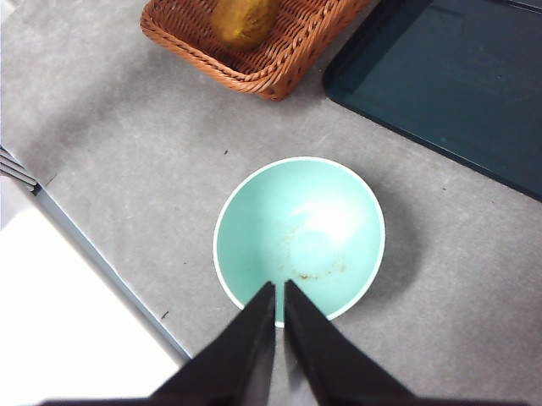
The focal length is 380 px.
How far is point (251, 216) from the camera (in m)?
0.302
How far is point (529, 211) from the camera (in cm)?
27.3
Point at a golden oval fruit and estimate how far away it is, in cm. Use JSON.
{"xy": [244, 20], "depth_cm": 36.3}
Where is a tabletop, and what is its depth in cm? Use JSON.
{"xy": [126, 169], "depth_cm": 40.2}
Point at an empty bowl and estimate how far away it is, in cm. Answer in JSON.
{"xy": [299, 234], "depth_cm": 31.6}
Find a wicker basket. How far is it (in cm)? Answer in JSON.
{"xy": [279, 58], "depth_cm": 31.4}
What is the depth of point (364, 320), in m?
0.278
